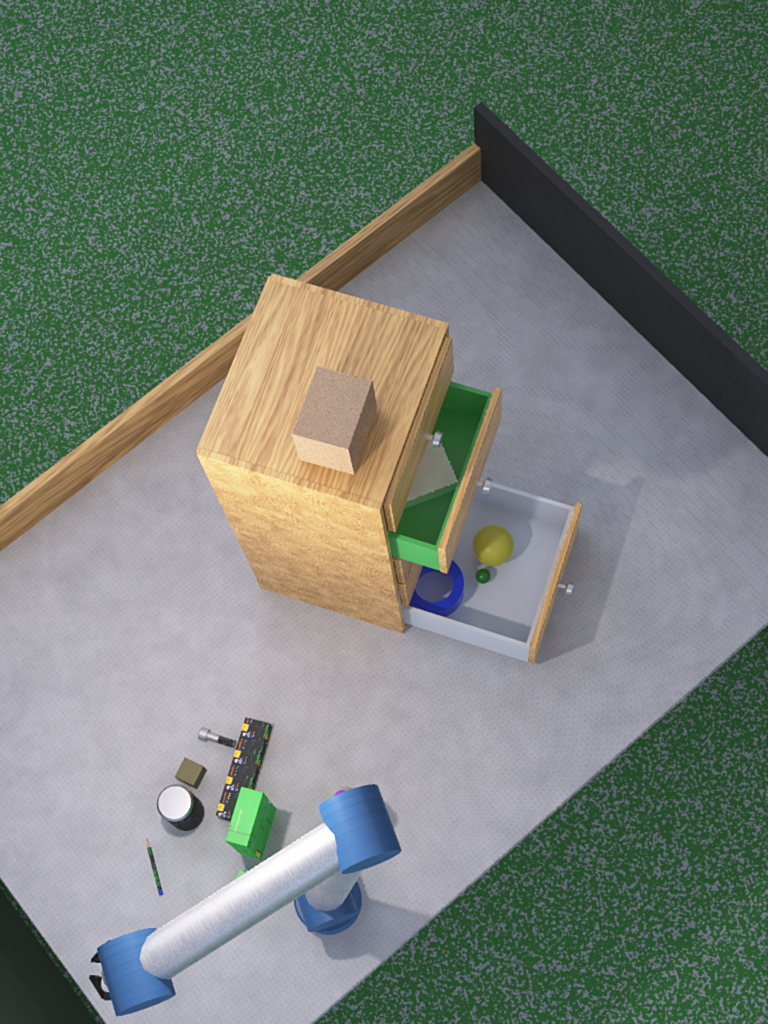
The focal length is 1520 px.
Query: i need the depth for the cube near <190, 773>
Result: 2.82 metres
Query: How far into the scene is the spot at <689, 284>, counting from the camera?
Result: 3.89 metres
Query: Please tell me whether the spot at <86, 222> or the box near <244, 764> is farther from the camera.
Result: the spot at <86, 222>
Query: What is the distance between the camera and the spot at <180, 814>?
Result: 2.71 metres
